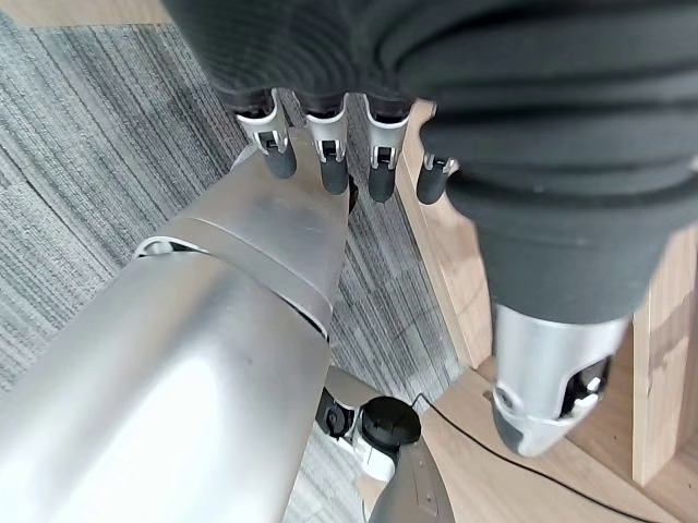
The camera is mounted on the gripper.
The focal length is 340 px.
**Question:** How far apart are the point at [589, 94] and the point at [569, 493] in real space, point to point?
**Answer:** 30.8 inches

**Question:** How far is the point at [275, 192] away from the point at [5, 439]?
**Answer:** 5.6 inches

**Question:** Distance of the point at [64, 153] relative to the point at [64, 498]?
**Answer:** 22.7 inches

**Question:** Distance of the point at [589, 94] from the lens?
**Answer:** 1.7 inches

**Question:** In this photo, does the point at [5, 439] lie less than 2 inches from the point the shot was taken from?
**Answer:** no

**Question:** Which is the more distant of the point at [275, 192] and the point at [569, 493]?
**Answer:** the point at [569, 493]

**Question:** Quick one: depth of the point at [64, 153]?
**Answer:** 19.3 inches

**Question:** What's the distance to the point at [119, 105] from the camera position?
**Answer:** 19.6 inches

